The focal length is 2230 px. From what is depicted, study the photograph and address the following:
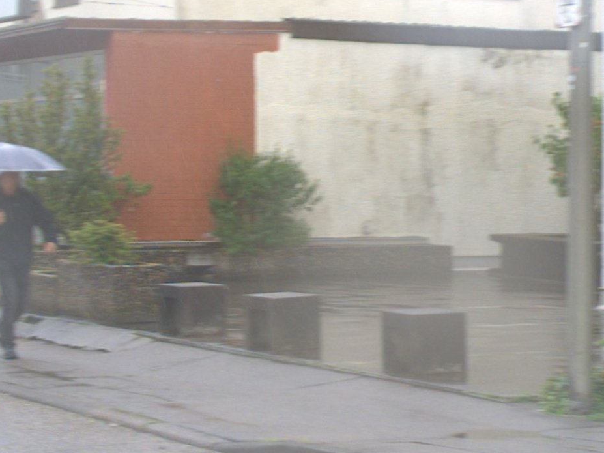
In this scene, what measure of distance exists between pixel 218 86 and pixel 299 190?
1.62 m

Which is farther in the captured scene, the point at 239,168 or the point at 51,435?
the point at 239,168

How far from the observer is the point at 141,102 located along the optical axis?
26.8 metres

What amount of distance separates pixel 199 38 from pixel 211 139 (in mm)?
1231

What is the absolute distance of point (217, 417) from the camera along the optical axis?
44.3ft

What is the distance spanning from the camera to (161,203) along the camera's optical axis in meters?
26.9

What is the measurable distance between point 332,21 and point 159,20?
227cm

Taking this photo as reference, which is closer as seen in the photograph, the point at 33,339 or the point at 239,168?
the point at 33,339

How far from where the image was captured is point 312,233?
89.3 feet

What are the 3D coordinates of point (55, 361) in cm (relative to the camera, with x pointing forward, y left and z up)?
(1814, 200, -108)

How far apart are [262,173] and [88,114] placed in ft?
12.2

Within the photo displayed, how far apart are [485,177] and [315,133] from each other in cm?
251

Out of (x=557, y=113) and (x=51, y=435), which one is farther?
(x=557, y=113)

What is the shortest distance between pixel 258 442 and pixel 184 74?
14915 mm

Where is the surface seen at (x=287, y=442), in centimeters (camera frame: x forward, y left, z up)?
(1235, 8, -118)

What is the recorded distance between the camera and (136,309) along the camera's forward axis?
1970 centimetres

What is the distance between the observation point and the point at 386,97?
28.2 m

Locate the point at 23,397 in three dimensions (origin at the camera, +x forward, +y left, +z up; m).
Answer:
(15.60, 1.94, -1.18)

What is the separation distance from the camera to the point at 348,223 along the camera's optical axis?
27991 mm

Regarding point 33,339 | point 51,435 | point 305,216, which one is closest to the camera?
point 51,435

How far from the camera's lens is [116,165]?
23.6m

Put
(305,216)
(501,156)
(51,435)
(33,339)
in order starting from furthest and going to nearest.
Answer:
1. (501,156)
2. (305,216)
3. (33,339)
4. (51,435)

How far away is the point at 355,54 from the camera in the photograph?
2799cm
